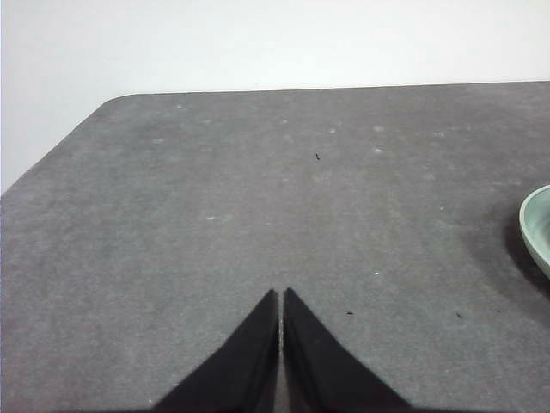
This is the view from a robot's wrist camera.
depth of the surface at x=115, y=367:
237 millimetres
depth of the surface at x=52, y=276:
305 millimetres
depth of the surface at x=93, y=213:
378 millimetres
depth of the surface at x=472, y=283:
288 millimetres
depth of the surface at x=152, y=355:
244 millimetres
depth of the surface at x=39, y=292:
291 millimetres
